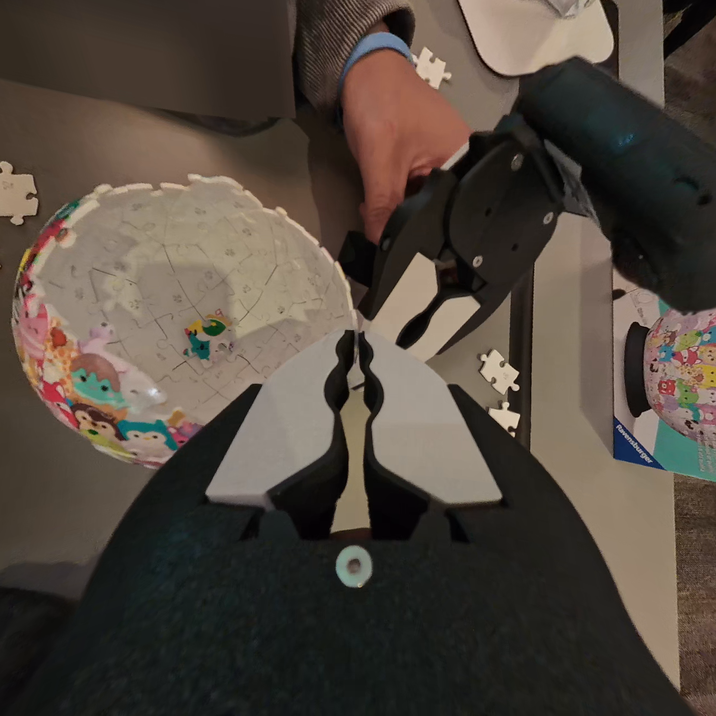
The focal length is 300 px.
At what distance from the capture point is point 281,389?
0.300 ft

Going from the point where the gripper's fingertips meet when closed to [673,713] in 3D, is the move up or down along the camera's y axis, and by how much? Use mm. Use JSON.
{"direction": "down", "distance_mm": 56}

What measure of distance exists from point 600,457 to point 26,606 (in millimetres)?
420

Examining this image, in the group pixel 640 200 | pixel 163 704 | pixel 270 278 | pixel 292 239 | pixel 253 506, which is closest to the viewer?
pixel 163 704

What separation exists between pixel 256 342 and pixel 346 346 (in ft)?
0.374

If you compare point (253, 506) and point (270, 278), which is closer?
point (253, 506)

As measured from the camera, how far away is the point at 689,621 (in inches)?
42.20

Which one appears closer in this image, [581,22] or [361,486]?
[361,486]

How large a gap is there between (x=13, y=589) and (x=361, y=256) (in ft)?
0.895

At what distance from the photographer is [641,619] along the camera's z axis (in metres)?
0.260

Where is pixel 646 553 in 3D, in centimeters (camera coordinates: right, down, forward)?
(25.7, 17.5, 26.8)

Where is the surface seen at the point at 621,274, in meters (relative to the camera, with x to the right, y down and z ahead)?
(0.102, -0.032, 0.116)

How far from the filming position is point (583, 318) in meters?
0.279

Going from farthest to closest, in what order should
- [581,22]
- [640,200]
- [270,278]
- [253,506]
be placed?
[581,22] → [270,278] → [640,200] → [253,506]

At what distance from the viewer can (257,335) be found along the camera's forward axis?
0.680 feet

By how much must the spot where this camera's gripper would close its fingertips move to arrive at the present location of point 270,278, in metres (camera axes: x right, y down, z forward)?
(-0.054, -0.040, 0.046)

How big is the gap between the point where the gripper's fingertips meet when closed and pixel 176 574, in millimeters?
108

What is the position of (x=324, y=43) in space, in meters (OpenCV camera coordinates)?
(-0.019, -0.179, 0.171)

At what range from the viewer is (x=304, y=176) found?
234 millimetres

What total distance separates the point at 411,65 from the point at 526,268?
0.135 meters

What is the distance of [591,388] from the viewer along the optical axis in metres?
0.273

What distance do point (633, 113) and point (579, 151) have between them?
0.015 metres

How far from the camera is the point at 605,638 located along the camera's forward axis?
45mm

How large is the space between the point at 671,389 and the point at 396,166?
0.268 m

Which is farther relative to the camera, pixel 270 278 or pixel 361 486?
pixel 361 486

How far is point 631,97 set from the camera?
3.91 inches

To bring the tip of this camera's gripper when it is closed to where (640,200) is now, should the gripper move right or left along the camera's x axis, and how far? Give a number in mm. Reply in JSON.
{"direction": "right", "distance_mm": 85}
